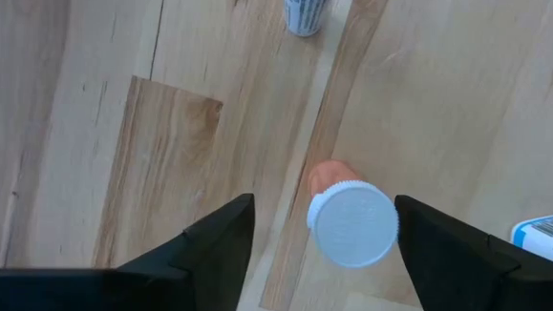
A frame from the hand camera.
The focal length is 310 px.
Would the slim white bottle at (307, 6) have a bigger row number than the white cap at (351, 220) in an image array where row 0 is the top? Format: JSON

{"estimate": "no"}

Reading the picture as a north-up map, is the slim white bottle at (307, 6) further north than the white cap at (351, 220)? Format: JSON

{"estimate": "yes"}

